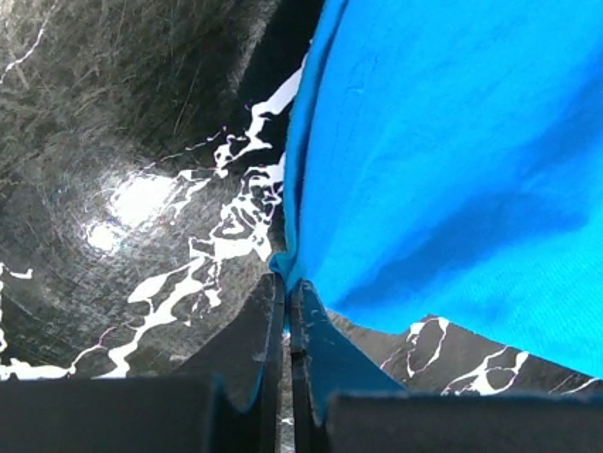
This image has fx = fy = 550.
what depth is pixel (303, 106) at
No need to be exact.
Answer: Looks like 16 centimetres.
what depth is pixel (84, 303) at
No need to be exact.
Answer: Looks like 19 centimetres.
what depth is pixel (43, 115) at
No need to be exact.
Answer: Looks like 16 centimetres.
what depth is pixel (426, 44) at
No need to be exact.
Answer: Looks like 16 centimetres.
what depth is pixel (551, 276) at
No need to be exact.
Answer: Looks like 23 centimetres.
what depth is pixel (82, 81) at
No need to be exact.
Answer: Looks like 15 centimetres.
